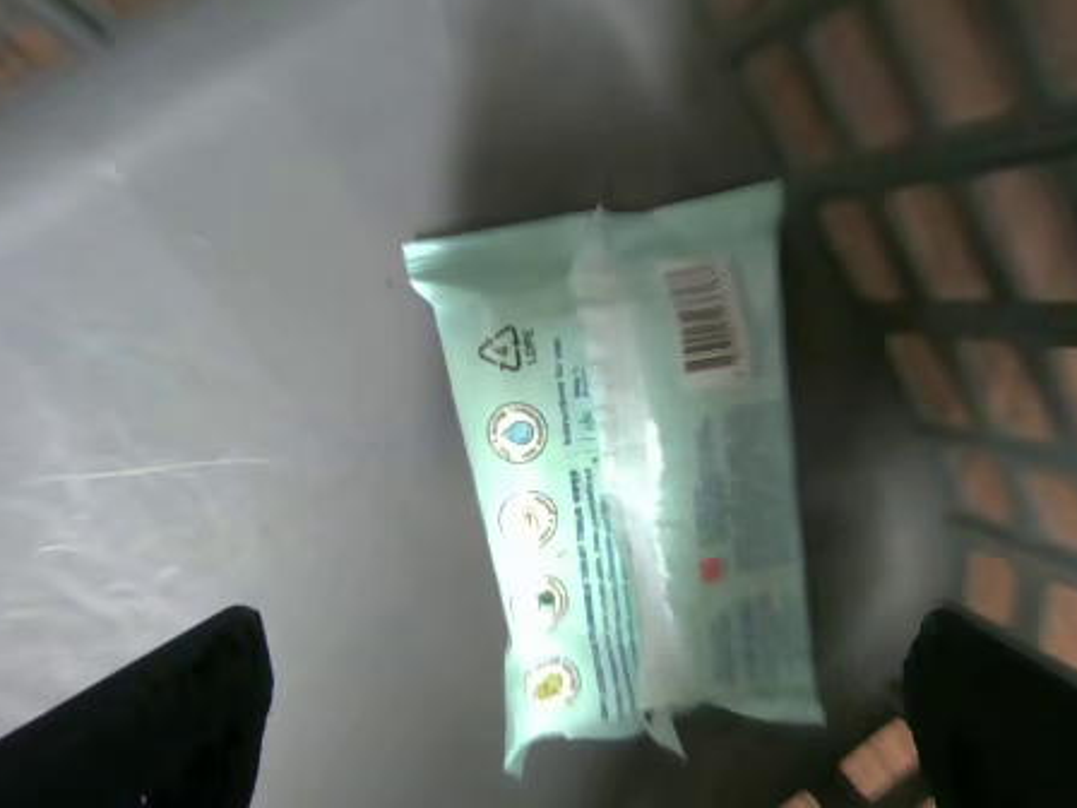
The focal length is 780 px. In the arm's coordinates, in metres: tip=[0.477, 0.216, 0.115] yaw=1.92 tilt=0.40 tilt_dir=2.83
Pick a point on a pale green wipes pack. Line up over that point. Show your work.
Pale green wipes pack: pixel (607, 311)
Where the gripper would land: (493, 491)
Offset right in the picture ≈ 0.025 m
Offset up in the picture ≈ 0.037 m
Picture right, in the arm's axes = (cos(yaw), sin(yaw)) = (cos(1.92), sin(1.92)) = (-0.342, 0.940)
Picture up, in the arm's axes = (-sin(yaw), cos(yaw)) = (-0.940, -0.342)
Move = offset right × picture right + offset up × picture up = 0.025 × (-0.342, 0.940) + 0.037 × (-0.940, -0.342) = (-0.043, 0.011) m
New position = tip + move = (0.477, 0.216) + (-0.043, 0.011) = (0.434, 0.227) m
Length of the move = √((-0.043)² + 0.011²) = 0.044 m
Lined up already (within 0.02 m)? 0.044 ≥ 0.02, so no
